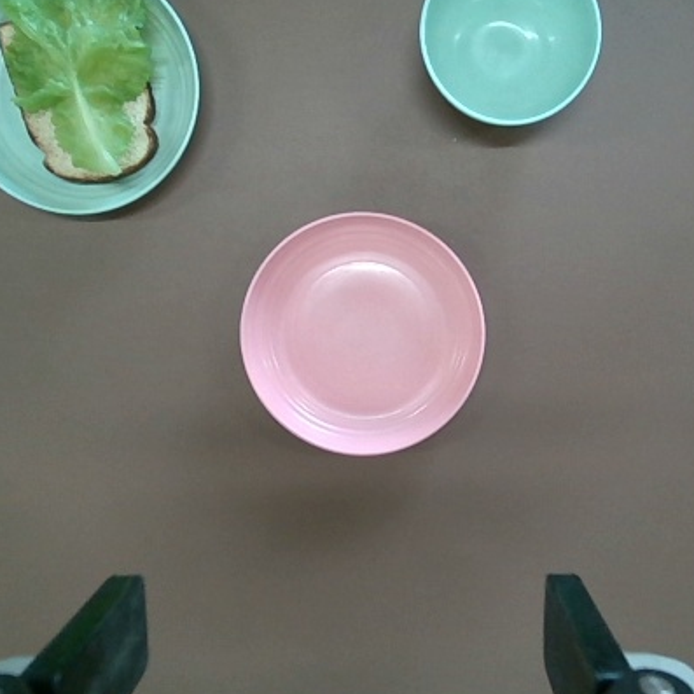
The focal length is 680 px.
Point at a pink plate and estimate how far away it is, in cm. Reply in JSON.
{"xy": [362, 333], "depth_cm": 57.4}
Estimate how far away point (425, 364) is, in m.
0.574
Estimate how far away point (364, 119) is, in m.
0.561
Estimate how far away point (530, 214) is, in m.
0.568
